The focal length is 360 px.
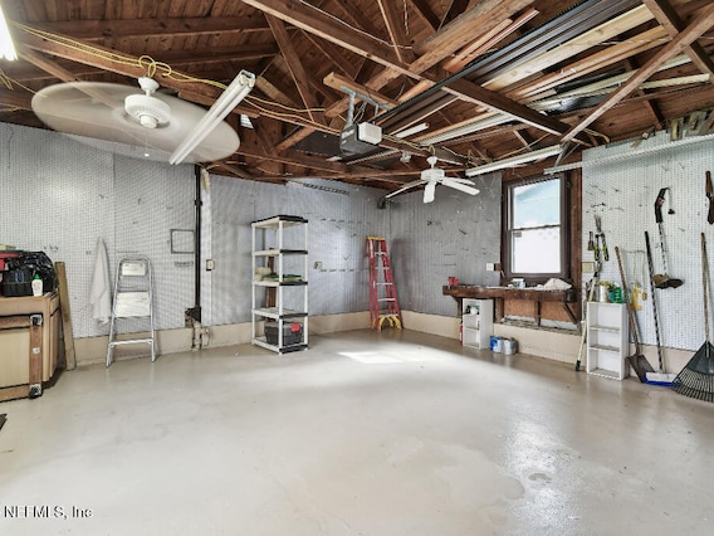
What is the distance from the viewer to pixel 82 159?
15.8 feet

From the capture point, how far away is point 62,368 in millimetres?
4635

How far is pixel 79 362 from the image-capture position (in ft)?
15.8

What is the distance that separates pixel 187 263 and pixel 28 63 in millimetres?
3074

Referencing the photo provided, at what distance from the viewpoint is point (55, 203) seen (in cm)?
464

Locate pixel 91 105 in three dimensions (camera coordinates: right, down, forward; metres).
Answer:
(-1.99, -1.22, 2.65)

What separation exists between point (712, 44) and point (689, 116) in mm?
1134

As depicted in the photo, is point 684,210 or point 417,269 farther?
point 417,269

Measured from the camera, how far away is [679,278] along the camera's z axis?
422cm

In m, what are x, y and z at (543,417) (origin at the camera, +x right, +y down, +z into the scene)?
(1.70, 1.35, 3.25)

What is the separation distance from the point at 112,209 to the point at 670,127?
7.18 m

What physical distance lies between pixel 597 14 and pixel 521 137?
103 inches

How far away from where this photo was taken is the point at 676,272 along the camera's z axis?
4.24 m

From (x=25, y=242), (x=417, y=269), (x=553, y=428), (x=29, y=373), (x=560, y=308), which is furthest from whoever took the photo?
(x=417, y=269)

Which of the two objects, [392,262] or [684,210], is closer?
[684,210]

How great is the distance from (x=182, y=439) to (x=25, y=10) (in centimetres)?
342

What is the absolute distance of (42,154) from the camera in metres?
4.54

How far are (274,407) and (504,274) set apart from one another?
4.37 meters

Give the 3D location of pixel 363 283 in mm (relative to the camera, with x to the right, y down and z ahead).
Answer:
(151, 350, 7935)

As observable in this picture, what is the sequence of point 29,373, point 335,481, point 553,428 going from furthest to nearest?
point 29,373, point 553,428, point 335,481

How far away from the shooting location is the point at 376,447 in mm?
2683

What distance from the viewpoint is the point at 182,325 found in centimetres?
567

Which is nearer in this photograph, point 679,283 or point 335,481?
point 335,481
